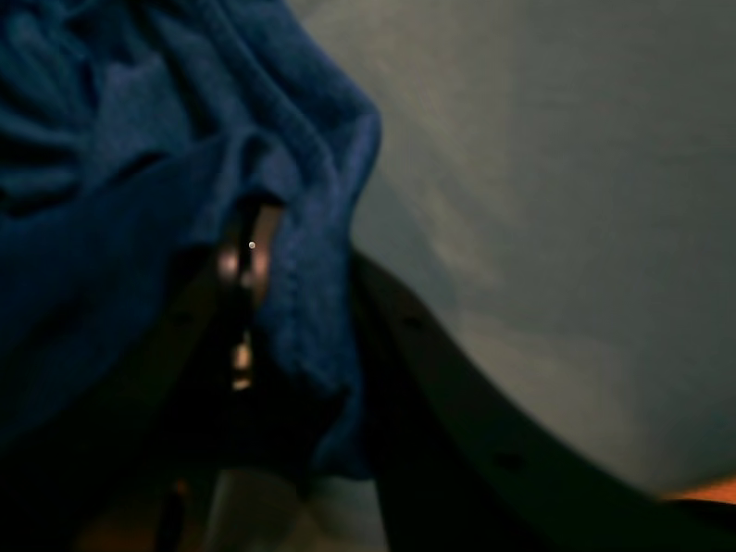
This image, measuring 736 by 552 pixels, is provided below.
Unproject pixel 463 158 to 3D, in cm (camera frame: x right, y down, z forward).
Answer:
(2.6, -3.4, 15.0)

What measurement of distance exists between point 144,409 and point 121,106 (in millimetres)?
110

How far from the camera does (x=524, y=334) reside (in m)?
0.144

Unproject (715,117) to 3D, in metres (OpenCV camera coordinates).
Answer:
(0.088, -0.041, 0.143)

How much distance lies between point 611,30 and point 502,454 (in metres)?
0.135

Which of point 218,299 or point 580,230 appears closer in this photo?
point 218,299

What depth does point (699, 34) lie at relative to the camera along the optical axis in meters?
0.146

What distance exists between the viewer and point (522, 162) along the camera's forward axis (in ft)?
0.485

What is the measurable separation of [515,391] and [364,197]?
0.068 meters

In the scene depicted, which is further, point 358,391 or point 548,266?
point 548,266

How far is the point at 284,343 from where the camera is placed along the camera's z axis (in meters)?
0.095

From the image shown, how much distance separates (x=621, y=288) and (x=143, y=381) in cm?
12.3

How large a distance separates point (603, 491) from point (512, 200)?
102 mm

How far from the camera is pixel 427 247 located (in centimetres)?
14.9

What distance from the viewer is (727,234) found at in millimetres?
140

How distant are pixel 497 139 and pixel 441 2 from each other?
0.152 feet

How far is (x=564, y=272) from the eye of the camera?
14.4 cm

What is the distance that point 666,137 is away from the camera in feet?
0.473

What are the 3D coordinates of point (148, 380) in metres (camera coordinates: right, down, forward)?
(-0.030, 0.014, 0.066)

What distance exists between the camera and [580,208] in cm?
14.5

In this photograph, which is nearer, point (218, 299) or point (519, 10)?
point (218, 299)
